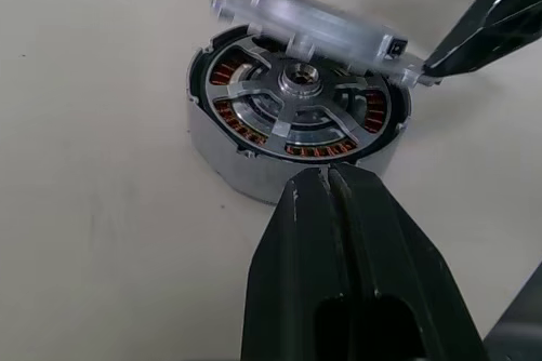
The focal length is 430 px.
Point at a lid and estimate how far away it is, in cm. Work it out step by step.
Location: (313, 28)
Edges: (317, 54), (333, 9)
Apparent size = √((333 - 317)² + (54 - 9)²) = 48 px
Real size ≈ 1.5 cm
Depth = focal length · real size / apparent size = 430 · 1.5 / 48 = 13.4 cm
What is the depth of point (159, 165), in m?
0.159
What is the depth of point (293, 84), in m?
0.159
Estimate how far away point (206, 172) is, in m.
0.161
